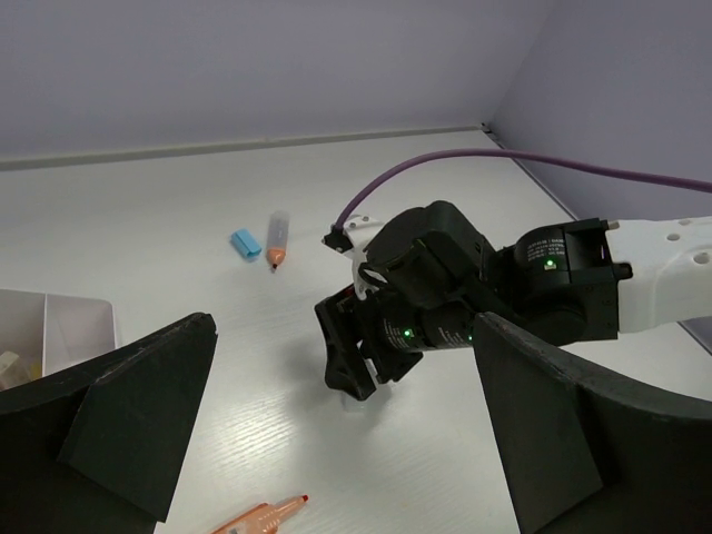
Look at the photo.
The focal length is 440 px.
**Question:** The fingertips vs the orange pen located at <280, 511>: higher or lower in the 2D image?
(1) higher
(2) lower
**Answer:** 1

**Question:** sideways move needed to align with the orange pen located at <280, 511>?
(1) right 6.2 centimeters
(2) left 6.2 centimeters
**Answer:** 2

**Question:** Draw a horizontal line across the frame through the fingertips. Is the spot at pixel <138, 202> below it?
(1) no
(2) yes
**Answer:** 1

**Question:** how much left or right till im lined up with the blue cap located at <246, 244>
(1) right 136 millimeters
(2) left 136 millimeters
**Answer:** 2

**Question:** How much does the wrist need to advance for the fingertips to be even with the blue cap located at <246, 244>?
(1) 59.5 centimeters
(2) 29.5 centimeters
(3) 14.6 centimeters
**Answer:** 2

